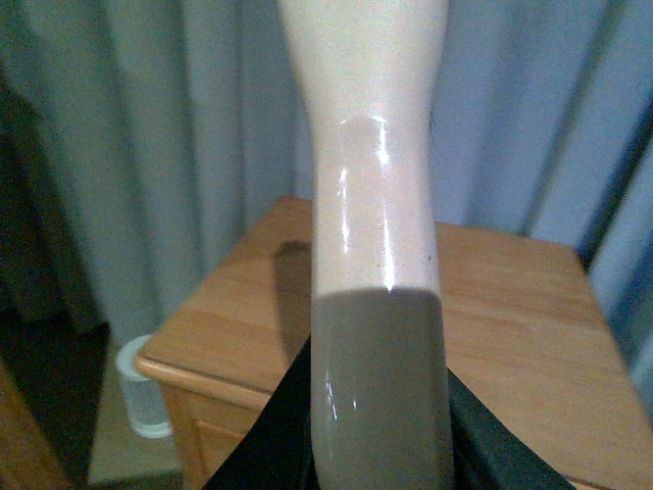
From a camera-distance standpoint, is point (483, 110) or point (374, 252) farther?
point (483, 110)

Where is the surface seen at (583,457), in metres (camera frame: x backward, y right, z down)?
(-0.338, 0.216, 0.175)

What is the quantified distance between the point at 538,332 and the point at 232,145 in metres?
0.506

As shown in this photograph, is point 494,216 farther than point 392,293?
Yes

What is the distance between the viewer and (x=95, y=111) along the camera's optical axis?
616mm

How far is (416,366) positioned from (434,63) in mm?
65

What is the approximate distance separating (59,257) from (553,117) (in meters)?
0.888

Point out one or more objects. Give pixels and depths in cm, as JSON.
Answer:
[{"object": "beige handle", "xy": [372, 204], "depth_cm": 7.4}]

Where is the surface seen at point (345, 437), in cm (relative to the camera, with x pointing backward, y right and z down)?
(-6.4, 0.3, 3.0)

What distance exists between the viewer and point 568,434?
35.6cm

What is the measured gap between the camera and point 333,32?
0.084 meters

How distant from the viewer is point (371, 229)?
72mm

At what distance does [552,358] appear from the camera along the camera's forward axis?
427mm

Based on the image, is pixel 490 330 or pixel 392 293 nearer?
pixel 392 293

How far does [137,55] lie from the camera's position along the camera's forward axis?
571mm

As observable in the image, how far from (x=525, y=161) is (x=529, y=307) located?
22.6cm

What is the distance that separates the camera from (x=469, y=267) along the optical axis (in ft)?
1.882

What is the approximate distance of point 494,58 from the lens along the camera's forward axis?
0.533 metres
